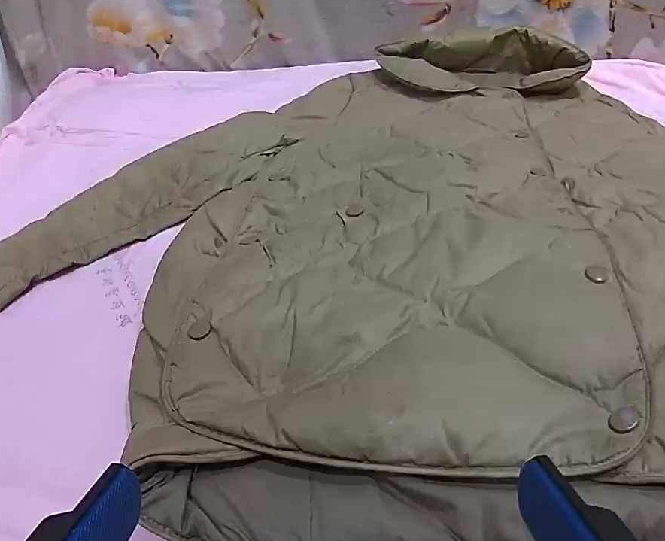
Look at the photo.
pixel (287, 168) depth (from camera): 384 mm
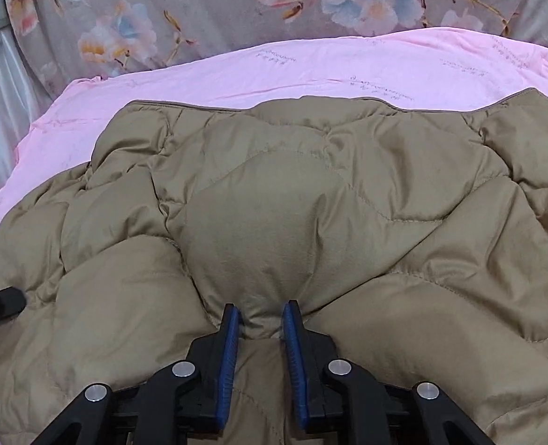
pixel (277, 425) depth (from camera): 83 mm
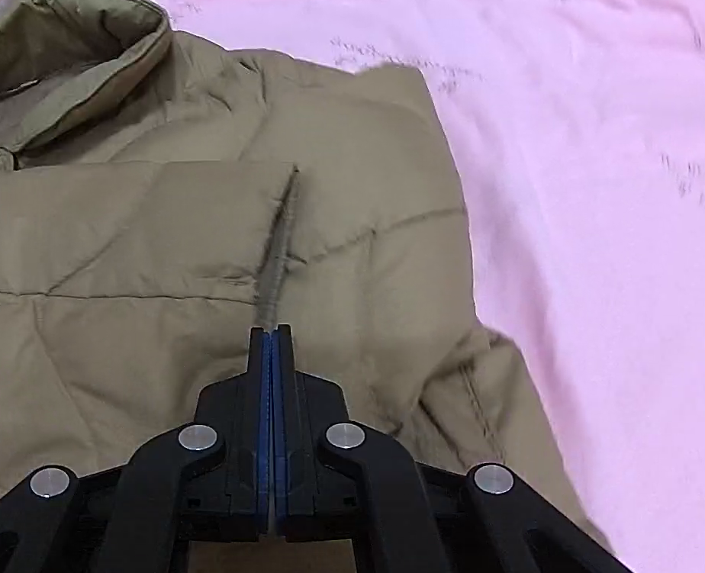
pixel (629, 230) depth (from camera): 183 mm
